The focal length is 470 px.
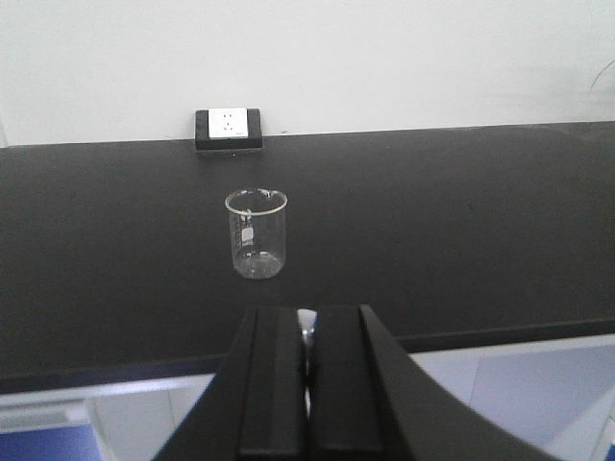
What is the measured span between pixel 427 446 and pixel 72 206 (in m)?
0.799

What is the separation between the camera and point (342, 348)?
10.1 cm

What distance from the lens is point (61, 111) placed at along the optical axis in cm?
103.8

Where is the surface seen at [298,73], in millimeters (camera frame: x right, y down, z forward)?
(-19, -316, 1058)

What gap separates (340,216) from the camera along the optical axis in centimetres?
72.5

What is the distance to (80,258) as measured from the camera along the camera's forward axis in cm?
61.4

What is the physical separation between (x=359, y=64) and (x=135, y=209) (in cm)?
59.8

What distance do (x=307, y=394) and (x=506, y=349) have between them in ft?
1.536

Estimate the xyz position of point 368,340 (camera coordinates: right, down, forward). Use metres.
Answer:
(0.013, 0.027, 0.101)

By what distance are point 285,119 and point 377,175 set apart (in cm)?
32.2

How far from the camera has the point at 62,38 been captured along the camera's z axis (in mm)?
974

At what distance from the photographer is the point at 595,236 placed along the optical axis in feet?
2.170

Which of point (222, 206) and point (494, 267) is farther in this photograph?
point (222, 206)

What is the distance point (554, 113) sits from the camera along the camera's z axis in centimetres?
116.0

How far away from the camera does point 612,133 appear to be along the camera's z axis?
110.1 centimetres

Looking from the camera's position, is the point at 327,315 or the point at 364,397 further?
the point at 327,315

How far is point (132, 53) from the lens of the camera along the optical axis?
1002 millimetres

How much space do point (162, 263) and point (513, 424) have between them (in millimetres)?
640

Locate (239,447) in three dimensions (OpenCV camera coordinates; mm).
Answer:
(-10, 34, 70)

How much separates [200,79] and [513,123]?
0.749m

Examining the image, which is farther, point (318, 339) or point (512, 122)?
point (512, 122)

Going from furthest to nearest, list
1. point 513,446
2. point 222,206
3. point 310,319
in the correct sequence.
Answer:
point 222,206
point 310,319
point 513,446

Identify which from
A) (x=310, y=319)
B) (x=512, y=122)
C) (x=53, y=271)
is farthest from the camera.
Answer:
(x=512, y=122)
